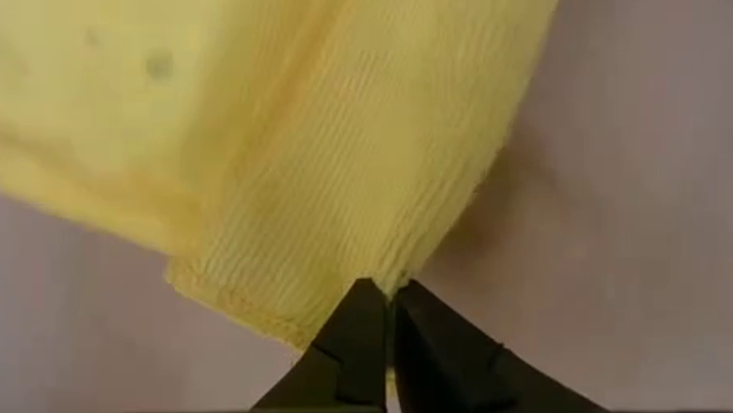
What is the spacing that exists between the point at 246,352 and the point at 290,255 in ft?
0.172

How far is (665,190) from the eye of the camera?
0.417 ft

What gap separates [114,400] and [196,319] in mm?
44

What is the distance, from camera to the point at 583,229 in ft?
0.433

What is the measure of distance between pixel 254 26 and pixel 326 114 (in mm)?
40

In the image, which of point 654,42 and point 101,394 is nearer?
point 654,42

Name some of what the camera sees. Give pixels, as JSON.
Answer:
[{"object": "yellow towel", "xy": [348, 269]}]

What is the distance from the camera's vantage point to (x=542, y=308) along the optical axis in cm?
13.5

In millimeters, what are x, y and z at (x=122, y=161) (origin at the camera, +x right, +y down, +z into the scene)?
(-72, -13, 151)

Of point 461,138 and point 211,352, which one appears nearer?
point 461,138

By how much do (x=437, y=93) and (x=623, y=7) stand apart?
52 mm

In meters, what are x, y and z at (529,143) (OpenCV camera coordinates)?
(0.040, -0.016, 0.133)

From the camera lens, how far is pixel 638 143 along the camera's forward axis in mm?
128

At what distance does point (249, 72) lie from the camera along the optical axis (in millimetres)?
139

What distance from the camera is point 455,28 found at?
0.368 feet

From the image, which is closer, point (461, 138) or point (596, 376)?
point (461, 138)

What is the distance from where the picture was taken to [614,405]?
134mm

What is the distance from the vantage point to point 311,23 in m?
0.133
